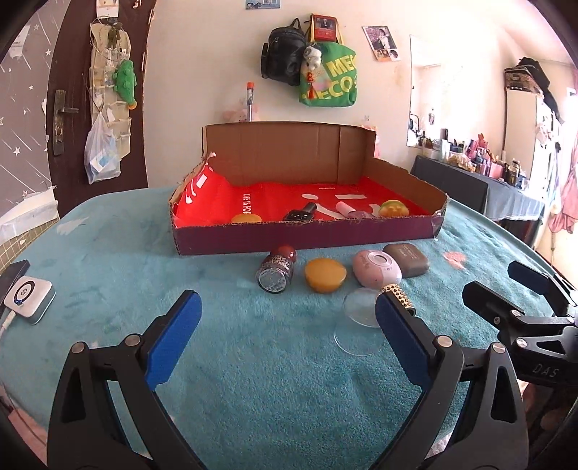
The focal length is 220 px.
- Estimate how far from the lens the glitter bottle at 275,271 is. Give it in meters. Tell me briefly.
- The glitter bottle at 275,271 sits about 0.18 m away.
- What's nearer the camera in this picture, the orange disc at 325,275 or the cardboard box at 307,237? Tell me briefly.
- I'd say the orange disc.
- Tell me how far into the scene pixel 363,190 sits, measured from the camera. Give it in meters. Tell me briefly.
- The camera is 0.46 m from pixel 363,190.
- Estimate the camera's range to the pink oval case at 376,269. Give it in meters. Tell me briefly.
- 0.19 m.
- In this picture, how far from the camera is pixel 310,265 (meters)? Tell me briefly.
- 0.20 m or so.
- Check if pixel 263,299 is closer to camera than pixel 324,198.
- yes
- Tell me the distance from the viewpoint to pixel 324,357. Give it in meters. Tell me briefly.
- Close to 0.13 m.
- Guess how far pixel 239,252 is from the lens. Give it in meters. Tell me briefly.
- 0.24 m from the camera.
